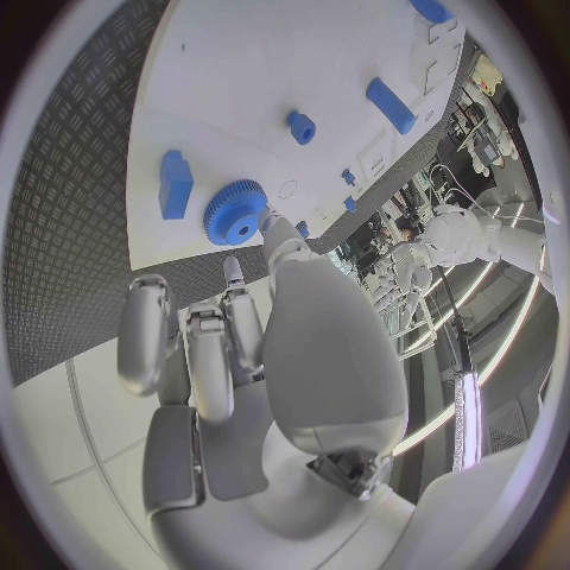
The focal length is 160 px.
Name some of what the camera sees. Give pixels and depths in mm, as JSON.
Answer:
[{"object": "gear", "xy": [235, 210], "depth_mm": 119}]

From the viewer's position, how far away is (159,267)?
13.4 centimetres

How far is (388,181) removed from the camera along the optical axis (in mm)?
340

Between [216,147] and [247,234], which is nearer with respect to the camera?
[216,147]

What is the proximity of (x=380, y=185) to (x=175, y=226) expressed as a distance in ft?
1.47

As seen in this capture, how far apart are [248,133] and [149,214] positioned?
0.08 m

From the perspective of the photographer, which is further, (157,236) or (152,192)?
(157,236)

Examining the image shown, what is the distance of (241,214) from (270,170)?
0.04 m

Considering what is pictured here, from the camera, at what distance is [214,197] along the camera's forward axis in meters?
0.11

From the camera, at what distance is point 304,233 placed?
0.25 metres

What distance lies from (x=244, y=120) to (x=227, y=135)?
0.02m

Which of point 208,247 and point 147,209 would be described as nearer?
point 147,209

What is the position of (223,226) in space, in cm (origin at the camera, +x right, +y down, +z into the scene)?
(-4.5, -3.7, 12.0)

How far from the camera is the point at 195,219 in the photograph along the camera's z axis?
11.6cm

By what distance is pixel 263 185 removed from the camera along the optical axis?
0.444ft

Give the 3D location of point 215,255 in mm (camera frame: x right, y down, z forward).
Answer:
(-82, -29, 193)

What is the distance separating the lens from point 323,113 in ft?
0.27

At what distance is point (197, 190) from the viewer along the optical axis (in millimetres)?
95
